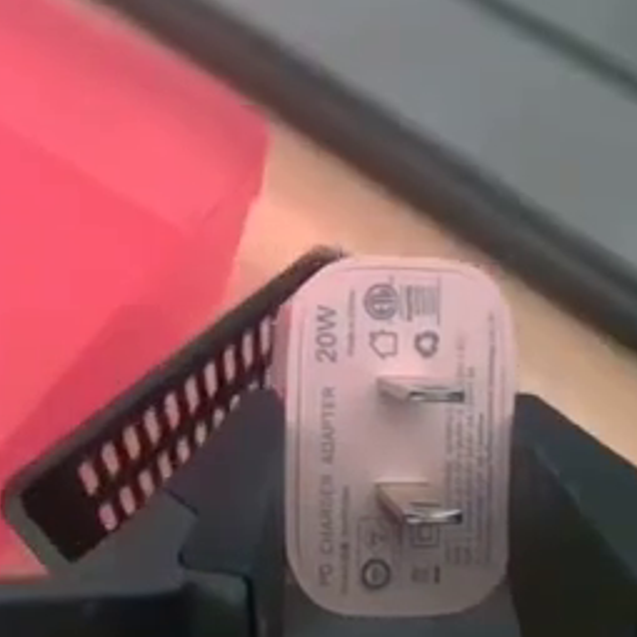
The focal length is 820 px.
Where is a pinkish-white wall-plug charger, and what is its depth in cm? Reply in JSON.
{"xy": [395, 465], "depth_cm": 9.6}
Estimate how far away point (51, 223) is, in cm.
28.5
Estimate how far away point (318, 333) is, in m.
0.097
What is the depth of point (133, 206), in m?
0.292
